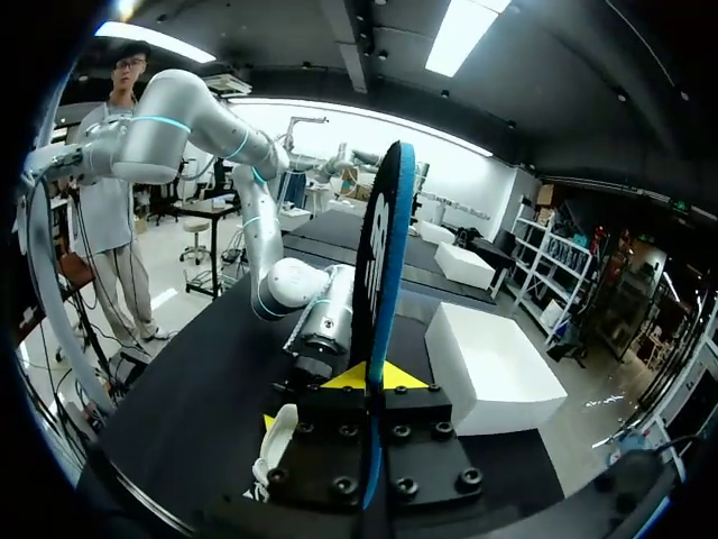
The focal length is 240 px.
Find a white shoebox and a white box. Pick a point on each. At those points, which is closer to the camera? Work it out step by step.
White shoebox: at (499, 384), depth ≈ 40.1 cm
White box: at (434, 235), depth ≈ 229.9 cm
Depths: 40.1 < 229.9
Closer to the camera: white shoebox
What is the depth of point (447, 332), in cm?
58.6
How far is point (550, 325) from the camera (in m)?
2.68
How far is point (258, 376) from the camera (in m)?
0.43
